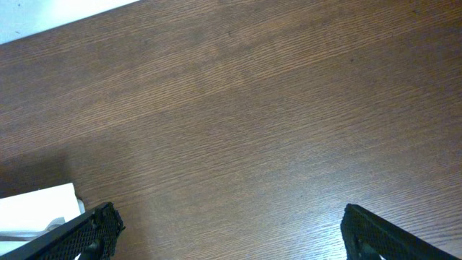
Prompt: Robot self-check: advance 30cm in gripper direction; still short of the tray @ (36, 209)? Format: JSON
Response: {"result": false}

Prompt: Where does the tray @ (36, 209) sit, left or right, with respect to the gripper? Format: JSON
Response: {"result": "left"}

